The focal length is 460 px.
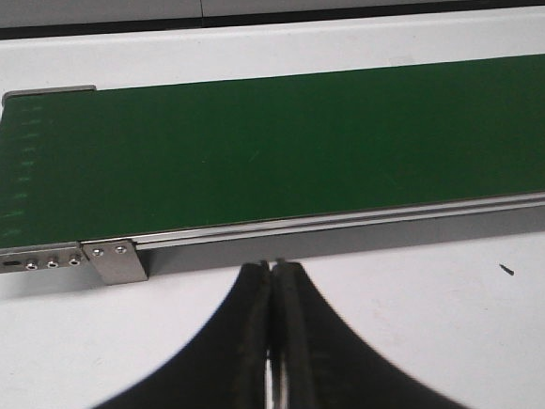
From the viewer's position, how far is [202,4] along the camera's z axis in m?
0.538

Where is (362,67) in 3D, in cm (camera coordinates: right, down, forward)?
(10.3, -15.8, 52.6)

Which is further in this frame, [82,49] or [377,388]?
[82,49]

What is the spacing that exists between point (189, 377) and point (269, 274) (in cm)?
5.0

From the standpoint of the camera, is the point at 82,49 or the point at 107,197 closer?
the point at 107,197

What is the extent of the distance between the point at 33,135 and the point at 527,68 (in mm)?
437

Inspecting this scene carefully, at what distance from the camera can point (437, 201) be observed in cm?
34.5

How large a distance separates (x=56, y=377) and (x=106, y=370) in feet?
0.115

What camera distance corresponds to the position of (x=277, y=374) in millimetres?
102

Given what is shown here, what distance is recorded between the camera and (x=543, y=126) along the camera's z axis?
38.8 cm

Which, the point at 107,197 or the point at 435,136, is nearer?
the point at 107,197

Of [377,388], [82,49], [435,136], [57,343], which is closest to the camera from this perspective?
[377,388]

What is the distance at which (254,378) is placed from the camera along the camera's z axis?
0.072 m

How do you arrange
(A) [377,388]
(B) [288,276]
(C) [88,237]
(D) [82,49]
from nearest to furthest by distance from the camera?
(A) [377,388]
(B) [288,276]
(C) [88,237]
(D) [82,49]

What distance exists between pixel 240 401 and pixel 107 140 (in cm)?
34.3

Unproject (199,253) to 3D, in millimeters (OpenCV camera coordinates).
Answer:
(-63, 42, 397)

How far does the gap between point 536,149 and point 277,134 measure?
0.684 feet

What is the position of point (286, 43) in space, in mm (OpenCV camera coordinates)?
(16, -192, 544)

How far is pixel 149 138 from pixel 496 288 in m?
0.310

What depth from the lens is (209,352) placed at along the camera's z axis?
77mm

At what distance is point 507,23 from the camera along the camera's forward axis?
0.575 meters

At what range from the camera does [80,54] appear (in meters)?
0.524

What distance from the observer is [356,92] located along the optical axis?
0.405 metres
